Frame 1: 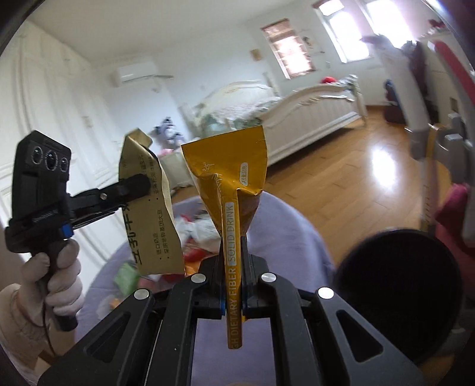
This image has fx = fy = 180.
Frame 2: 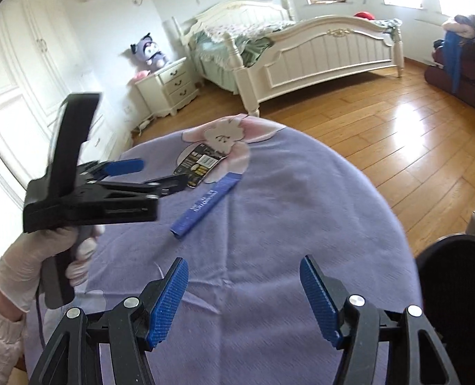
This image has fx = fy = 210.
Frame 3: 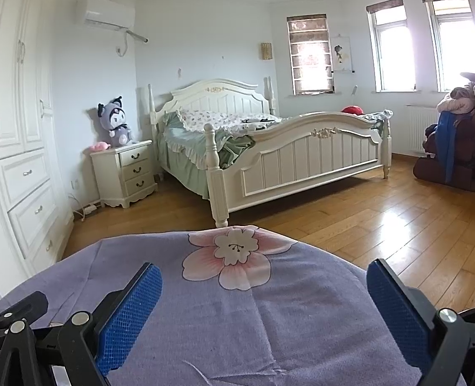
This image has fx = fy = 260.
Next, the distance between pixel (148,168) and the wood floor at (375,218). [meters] 2.284 meters
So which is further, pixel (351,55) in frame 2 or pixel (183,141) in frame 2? pixel (351,55) in frame 2
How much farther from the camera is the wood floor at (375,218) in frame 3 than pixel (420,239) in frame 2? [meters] 0.965 meters
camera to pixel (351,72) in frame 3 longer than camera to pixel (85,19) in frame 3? yes
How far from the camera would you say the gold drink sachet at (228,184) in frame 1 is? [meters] 0.102 meters
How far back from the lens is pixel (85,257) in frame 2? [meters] 0.154 meters
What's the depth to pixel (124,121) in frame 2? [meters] 2.189 meters
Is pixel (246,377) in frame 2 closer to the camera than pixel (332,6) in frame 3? yes
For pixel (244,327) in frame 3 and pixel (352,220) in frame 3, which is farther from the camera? pixel (352,220) in frame 3
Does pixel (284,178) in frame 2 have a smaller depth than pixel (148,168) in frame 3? yes
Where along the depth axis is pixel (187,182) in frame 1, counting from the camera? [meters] 2.749 meters
